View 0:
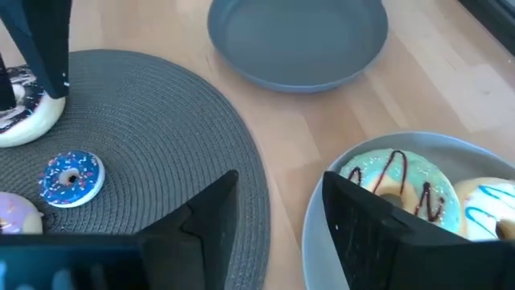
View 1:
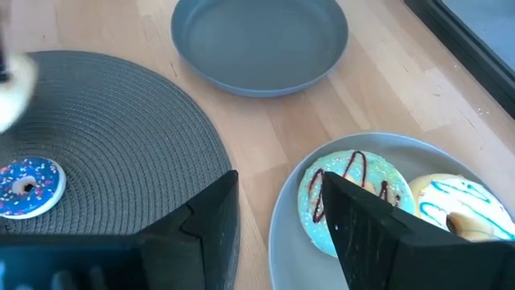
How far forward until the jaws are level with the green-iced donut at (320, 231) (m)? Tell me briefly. About 0.055 meters along the axis.
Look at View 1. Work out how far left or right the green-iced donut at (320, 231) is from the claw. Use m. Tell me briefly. 0.033 meters to the right.
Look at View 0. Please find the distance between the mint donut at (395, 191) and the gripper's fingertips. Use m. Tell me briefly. Approximately 0.117 meters.
